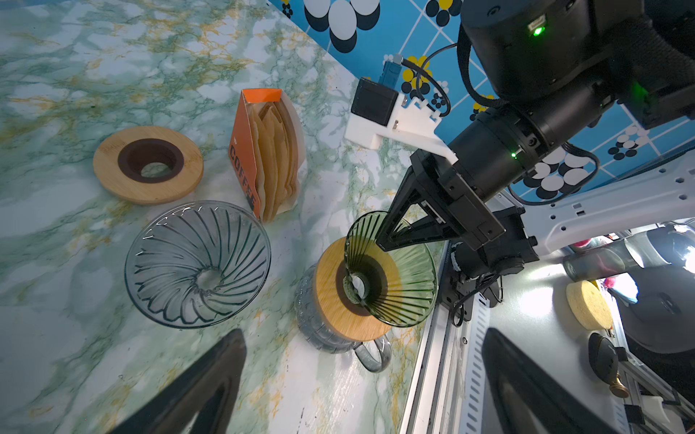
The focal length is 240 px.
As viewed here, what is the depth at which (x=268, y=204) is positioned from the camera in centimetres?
31.8

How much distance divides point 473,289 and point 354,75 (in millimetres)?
574

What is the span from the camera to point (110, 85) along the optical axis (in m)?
0.329

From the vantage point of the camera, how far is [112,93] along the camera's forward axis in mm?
327

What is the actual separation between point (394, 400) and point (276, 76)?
0.548 meters

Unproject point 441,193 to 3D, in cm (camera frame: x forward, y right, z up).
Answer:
(19.5, 6.3, 0.5)

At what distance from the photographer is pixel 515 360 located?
0.251 feet

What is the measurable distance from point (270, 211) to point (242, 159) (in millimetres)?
73

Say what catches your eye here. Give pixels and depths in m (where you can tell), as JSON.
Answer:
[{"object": "coffee filters", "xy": [274, 150], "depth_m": 0.311}, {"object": "wooden collar", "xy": [332, 289], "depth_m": 0.235}, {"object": "spare wooden ring", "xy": [148, 165]}, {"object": "clear glass dripper", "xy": [198, 263]}]

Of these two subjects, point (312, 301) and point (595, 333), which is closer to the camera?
point (312, 301)

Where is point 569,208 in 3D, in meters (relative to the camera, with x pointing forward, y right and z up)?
(0.332, 0.282, -0.011)

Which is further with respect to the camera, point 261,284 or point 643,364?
point 643,364

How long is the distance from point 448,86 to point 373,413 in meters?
0.616

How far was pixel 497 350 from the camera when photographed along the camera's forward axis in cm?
8.5

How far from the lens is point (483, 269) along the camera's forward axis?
420 mm

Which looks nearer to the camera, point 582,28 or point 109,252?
point 582,28

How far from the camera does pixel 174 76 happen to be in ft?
1.248

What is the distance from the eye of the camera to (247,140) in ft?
0.950
